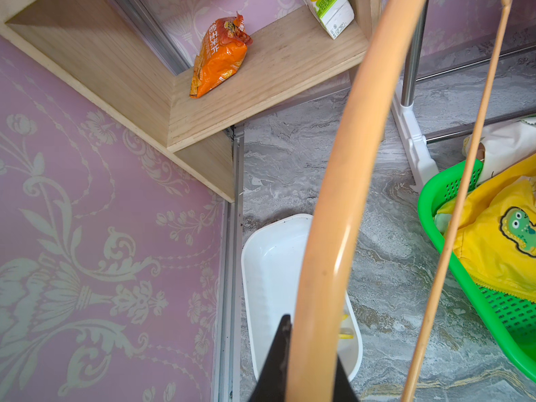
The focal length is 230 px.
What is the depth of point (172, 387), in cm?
36.7
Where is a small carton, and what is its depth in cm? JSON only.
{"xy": [330, 8], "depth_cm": 33.3}
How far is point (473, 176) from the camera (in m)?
0.351
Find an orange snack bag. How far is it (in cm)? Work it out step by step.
Position in the image: (226, 41)
Endpoints: (199, 97), (240, 15)
Size in the image = √((240 − 199)² + (97 − 15)²) = 92 px
Real size ≈ 16.3 cm
Depth = focal length × real size ÷ size in the image = 230 × 16.3 ÷ 92 = 40.8 cm
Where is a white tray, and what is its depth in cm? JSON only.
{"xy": [274, 249], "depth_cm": 47.0}
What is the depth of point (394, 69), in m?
0.052
